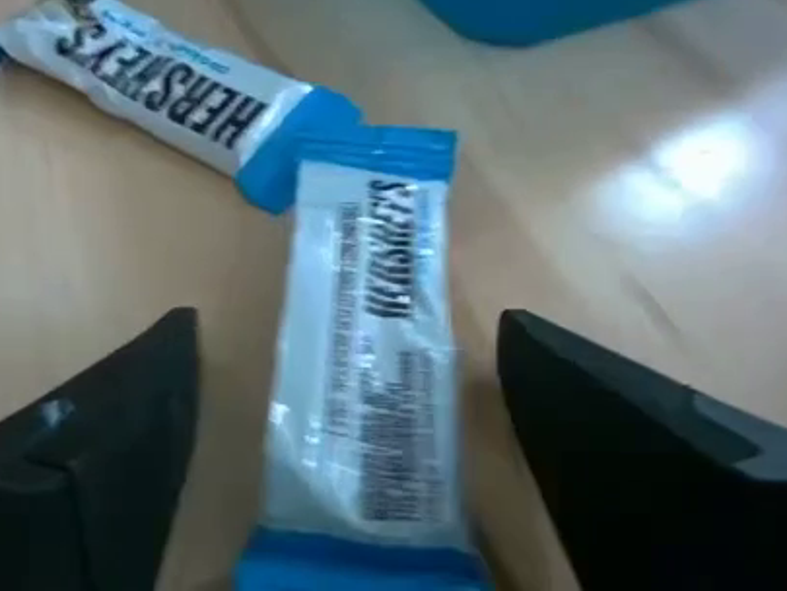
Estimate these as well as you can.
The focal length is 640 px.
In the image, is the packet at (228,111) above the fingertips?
yes
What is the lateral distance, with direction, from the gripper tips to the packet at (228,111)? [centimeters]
2.8 centimeters to the left
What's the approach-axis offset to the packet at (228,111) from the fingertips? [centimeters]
approx. 4.3 centimeters
